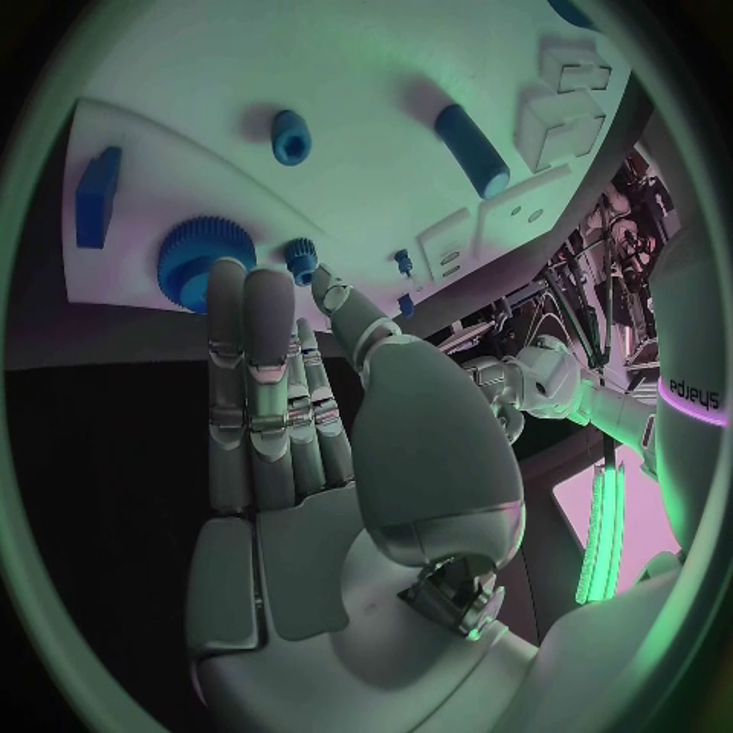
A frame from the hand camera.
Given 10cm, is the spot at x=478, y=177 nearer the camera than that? yes
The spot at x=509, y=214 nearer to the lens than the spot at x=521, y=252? yes
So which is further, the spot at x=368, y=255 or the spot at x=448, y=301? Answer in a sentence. The spot at x=448, y=301 is the farther one.
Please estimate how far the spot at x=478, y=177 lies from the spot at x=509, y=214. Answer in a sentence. I'd say 15.8cm.
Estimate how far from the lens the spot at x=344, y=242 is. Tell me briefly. Approximately 14.5cm.
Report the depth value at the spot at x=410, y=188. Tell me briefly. Looks like 11.4cm.
